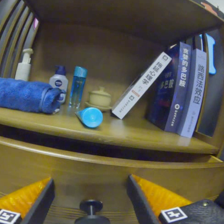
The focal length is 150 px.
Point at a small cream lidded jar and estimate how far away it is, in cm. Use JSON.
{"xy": [99, 98], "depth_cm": 42.1}
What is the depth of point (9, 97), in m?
0.235
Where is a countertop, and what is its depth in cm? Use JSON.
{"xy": [125, 135], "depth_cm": 23.0}
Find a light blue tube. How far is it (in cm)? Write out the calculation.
Pixel: (89, 116)
Endpoints: (81, 122), (102, 112)
Span in the image = √((102 - 81)² + (122 - 112)²) = 23 px
Real span ≈ 3.4 cm
Distance from the camera = focal length × real span / span in the image = 150 × 3.4 / 23 = 22.2 cm
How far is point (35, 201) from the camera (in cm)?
9.2
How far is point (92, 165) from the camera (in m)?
0.142
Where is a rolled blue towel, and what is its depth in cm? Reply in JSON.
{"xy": [17, 94], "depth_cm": 23.7}
